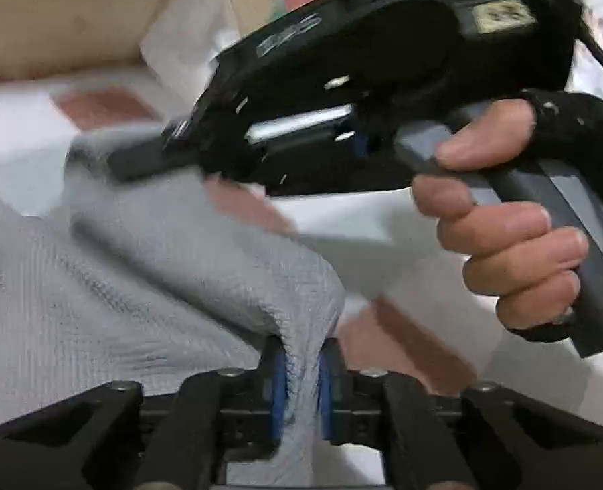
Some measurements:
Guess how far the point at 351,217 is from the lens. (in millimetres)

326 millimeters

how far away is the point at 433,308 from the camera in this shot
(in millimetres)

277 millimeters

What is the distance between the camera and the point at 524,62? (in millimetres)

159 millimeters

800 millimeters: is the point at 160,57 farther than that from the camera?

no

